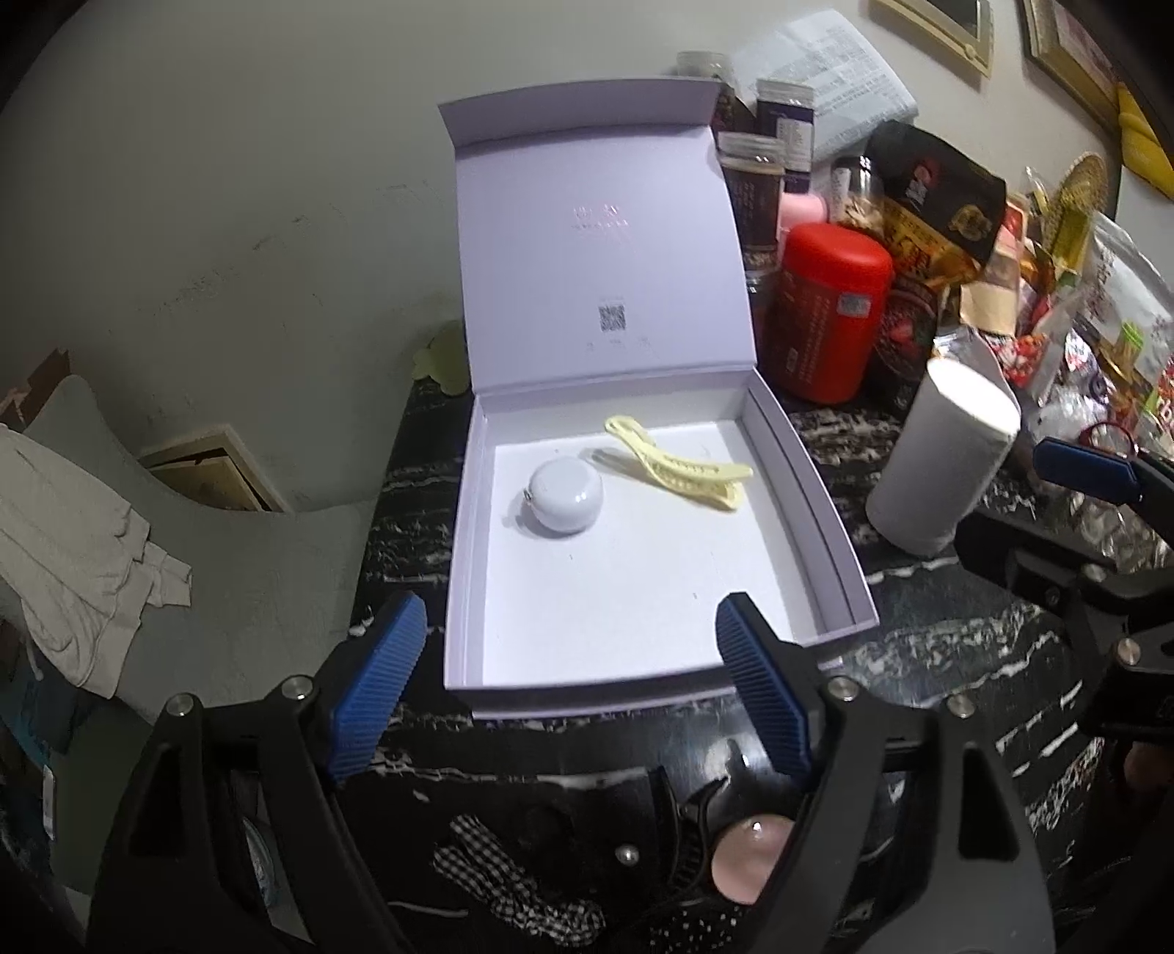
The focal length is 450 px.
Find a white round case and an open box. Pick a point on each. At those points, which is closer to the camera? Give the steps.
White round case: pixel (567, 496), depth ≈ 28.9 cm
Open box: pixel (822, 507), depth ≈ 24.5 cm
Comparison: 24.5 < 28.9
Answer: open box
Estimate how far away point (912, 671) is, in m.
0.207
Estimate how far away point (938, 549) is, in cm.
25.0
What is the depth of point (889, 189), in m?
0.297
